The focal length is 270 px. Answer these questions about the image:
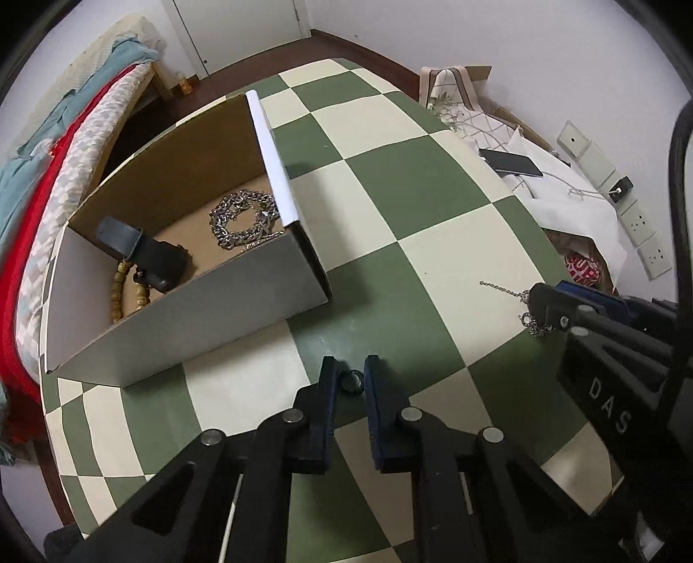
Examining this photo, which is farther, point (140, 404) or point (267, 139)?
point (140, 404)

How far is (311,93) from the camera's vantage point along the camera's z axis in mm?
219

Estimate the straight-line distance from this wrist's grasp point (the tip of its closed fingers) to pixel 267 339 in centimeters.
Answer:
4.5

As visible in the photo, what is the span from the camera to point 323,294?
131mm

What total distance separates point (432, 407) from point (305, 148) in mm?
198

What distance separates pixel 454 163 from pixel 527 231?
72 millimetres

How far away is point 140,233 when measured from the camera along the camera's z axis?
0.393 ft

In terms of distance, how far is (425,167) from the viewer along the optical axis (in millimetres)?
167

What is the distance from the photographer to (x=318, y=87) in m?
0.22

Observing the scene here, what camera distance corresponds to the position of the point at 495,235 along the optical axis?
0.476ft

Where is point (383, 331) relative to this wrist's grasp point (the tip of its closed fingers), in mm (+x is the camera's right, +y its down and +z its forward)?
(18, -16, 3)

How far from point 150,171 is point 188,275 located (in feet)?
0.26

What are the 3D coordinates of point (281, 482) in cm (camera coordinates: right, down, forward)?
(-1.5, 4.3, 4.8)

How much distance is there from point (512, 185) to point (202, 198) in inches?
21.55

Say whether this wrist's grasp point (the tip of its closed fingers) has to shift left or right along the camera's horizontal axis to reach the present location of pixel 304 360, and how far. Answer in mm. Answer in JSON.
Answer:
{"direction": "left", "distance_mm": 22}

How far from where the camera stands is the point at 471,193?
0.16 metres

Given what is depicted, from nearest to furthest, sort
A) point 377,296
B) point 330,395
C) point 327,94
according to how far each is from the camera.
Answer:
point 330,395, point 377,296, point 327,94

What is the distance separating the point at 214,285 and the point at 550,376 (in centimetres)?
17.1

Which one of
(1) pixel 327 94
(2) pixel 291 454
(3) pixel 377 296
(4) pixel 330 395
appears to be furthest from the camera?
(1) pixel 327 94

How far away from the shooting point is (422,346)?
0.423 ft

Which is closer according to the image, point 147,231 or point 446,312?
point 446,312

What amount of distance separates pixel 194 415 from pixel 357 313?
0.12 meters

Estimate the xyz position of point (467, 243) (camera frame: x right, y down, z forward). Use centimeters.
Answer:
(7.0, -3.0, 14.5)

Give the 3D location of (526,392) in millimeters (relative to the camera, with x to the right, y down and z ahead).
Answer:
(96, 53, 113)

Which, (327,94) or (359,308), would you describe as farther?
(327,94)

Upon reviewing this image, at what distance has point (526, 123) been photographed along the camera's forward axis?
0.50 meters

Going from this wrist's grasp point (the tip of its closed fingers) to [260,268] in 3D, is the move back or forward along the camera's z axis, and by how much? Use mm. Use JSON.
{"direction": "back", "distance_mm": 43}
